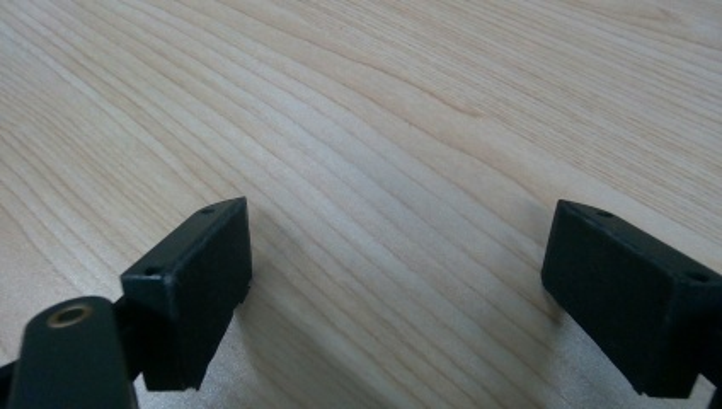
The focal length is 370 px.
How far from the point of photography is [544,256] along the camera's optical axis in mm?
104

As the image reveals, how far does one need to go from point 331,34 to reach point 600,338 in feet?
0.434

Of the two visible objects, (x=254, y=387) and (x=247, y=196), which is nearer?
(x=254, y=387)

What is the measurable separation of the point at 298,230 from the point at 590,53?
129mm

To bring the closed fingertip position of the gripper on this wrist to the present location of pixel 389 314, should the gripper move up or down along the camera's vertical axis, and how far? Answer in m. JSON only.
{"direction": "down", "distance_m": 0.022}

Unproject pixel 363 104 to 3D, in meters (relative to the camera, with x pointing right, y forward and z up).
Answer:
(0.001, 0.129, 0.035)

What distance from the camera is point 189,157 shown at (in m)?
0.119

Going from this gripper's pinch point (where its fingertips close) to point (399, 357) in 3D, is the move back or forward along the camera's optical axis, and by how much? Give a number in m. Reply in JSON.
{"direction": "back", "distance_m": 0.021}

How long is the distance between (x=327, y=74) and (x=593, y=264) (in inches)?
4.11

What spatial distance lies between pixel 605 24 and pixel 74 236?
0.669 ft

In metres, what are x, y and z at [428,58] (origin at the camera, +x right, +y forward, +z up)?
(0.026, 0.140, 0.055)

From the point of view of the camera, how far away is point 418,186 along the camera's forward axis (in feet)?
0.374

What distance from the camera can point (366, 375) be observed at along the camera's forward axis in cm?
9.0

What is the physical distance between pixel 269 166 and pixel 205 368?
0.213 feet

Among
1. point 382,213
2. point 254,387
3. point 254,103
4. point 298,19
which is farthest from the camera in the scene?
point 298,19

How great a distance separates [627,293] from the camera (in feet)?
0.216

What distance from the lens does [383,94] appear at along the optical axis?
13.1cm

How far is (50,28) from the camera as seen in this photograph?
0.148 m

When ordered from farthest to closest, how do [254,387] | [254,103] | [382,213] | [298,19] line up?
[298,19] → [254,103] → [382,213] → [254,387]

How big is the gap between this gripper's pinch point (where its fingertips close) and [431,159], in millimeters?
26

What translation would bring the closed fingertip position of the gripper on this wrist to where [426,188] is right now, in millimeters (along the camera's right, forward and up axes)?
(11, 1, 11)

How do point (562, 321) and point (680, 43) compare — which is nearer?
point (562, 321)

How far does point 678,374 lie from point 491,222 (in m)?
0.054

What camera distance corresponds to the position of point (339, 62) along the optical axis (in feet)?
0.455

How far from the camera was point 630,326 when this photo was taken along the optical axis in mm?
65

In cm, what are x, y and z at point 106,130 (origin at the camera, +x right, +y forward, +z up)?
(-8.6, 12.4, 2.5)

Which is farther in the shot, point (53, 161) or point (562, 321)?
point (53, 161)
